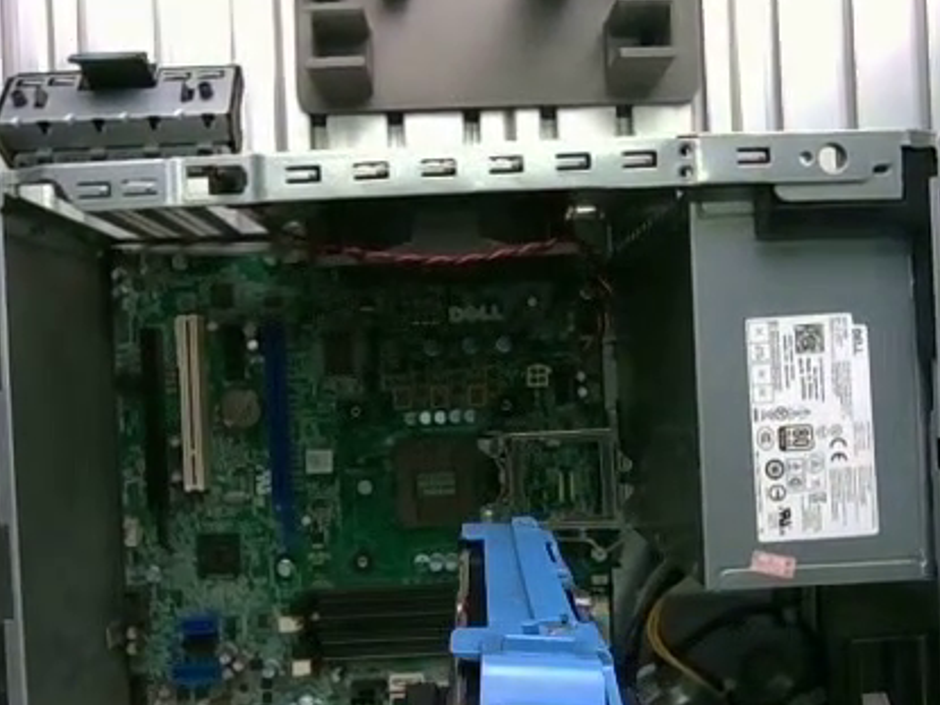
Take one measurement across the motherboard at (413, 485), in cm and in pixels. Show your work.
Physical span ≈ 24.6 cm
Endpoints: (123, 490), (621, 483)
Span in pixels = √((621 - 123)² + (490 - 483)²) = 498 px
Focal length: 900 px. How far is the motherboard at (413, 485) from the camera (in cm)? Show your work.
Depth = focal length · physical span / span in pixels = 900 · 24.6 / 498 = 44.5 cm
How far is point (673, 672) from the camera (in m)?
0.46
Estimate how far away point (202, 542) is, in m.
0.44
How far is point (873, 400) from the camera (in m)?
0.31
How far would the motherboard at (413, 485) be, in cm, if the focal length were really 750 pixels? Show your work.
Depth = focal length · physical span / span in pixels = 750 · 24.6 / 498 = 37.0 cm
